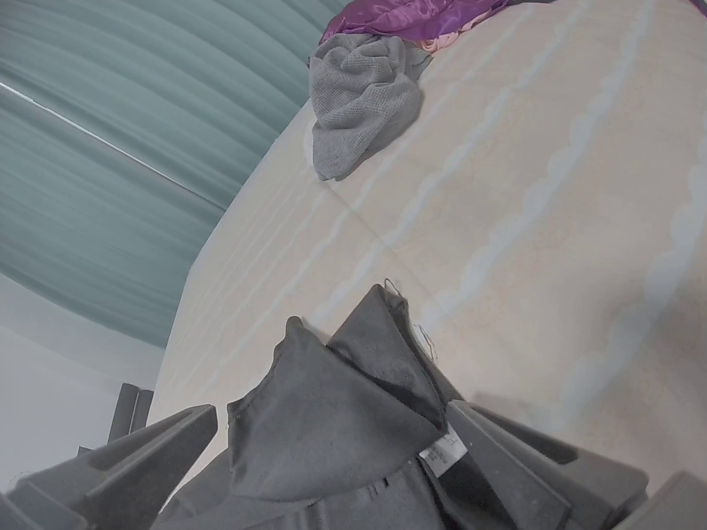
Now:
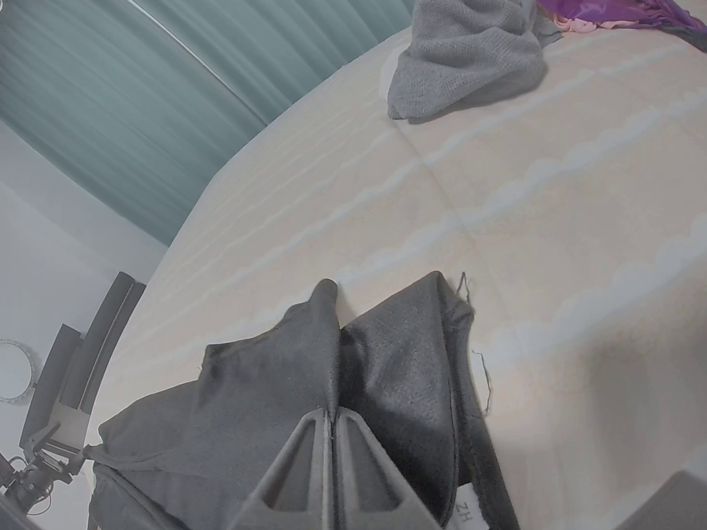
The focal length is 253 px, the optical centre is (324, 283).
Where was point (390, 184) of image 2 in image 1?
[333, 234]
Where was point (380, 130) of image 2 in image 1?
[316, 193]
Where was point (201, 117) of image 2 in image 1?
[164, 219]
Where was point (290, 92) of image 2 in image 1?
[237, 175]
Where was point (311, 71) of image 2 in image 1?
[249, 151]
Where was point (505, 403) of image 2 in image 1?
[444, 349]
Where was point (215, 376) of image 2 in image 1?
[241, 427]
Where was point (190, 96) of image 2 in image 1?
[150, 202]
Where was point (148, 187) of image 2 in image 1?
[131, 296]
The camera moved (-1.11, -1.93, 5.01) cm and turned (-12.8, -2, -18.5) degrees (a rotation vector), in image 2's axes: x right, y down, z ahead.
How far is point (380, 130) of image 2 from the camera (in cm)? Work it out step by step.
Same point in image 1: (316, 193)
Lens distortion: too large to triangulate
Estimated depth ≈ 25.6 cm
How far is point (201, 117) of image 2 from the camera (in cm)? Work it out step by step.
Same point in image 1: (164, 219)
Lens distortion: too large to triangulate
Estimated depth ≈ 130.9 cm
